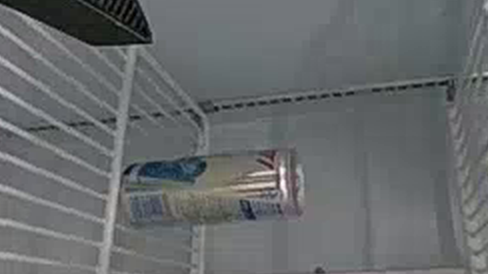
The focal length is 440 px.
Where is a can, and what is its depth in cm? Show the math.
Location: (227, 187)
Endpoints: (210, 157), (215, 223)
Size in the image = √((215 − 210)² + (223 − 157)²) = 66 px
Actual size ≈ 4.8 cm
Distance from the camera = focal length × actual size / size in the image = 440 × 4.8 / 66 = 32.0 cm
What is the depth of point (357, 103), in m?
0.488
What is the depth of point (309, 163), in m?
0.493
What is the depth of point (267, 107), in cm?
49.2
